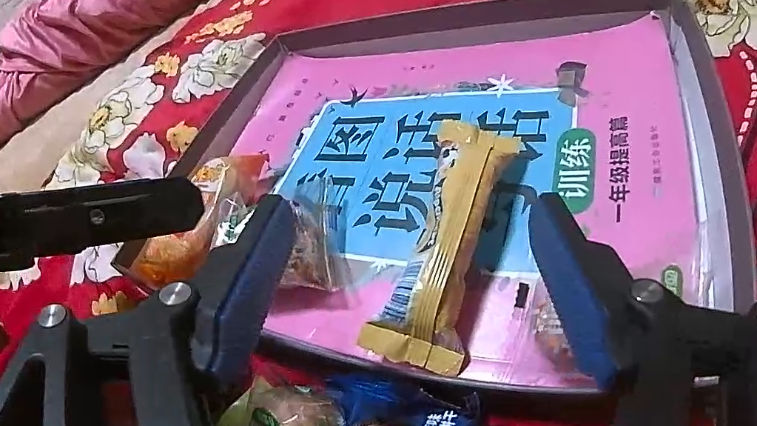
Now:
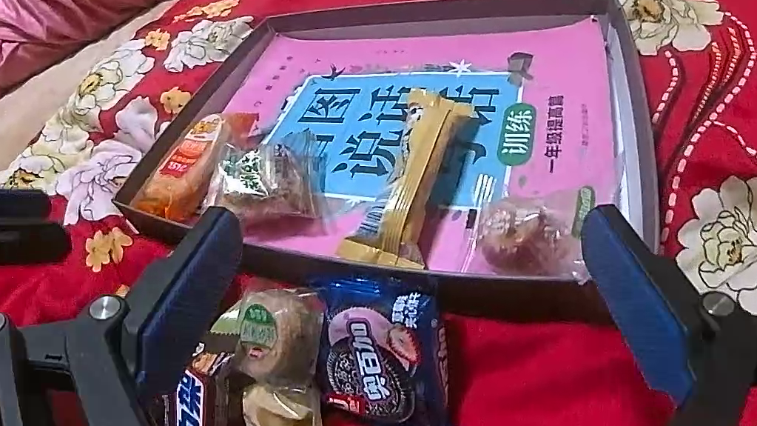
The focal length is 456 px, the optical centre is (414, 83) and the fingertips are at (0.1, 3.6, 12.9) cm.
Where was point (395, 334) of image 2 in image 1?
out of view
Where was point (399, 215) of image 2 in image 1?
[432, 296]
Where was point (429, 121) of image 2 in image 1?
[466, 165]
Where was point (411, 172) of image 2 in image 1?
[447, 236]
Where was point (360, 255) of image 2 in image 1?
[386, 345]
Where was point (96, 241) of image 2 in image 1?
[101, 304]
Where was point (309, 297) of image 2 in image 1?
[325, 402]
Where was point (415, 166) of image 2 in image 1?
[451, 227]
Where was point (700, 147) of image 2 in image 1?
out of view
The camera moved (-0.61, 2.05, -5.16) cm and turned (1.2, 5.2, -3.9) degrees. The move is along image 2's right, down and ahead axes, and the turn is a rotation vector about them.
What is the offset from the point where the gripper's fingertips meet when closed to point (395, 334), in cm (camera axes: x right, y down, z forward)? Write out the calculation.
Same point in image 1: out of view, so can't triangulate
Depth by eye ~ 14.9 cm
Right of the camera ~ -0.7 cm
Down from the camera ~ 9.2 cm
Offset = (right, down, depth) - fingertips = (-0.7, 9.2, 14.9) - (0.1, 3.6, 12.9) = (-0.8, 5.6, 2.0) cm
Is that point where the fingertips would close? no
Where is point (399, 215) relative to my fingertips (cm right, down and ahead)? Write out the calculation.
Same point in image 1: (432, 296)
Lens distortion: too large to triangulate
Depth by eye ~ 20.0 cm
Right of the camera ~ -0.7 cm
Down from the camera ~ 6.0 cm
Offset = (right, down, depth) - fingertips = (-0.7, 6.0, 20.0) - (0.1, 3.6, 12.9) = (-0.8, 2.4, 7.1) cm
Is that point where the fingertips would close? no
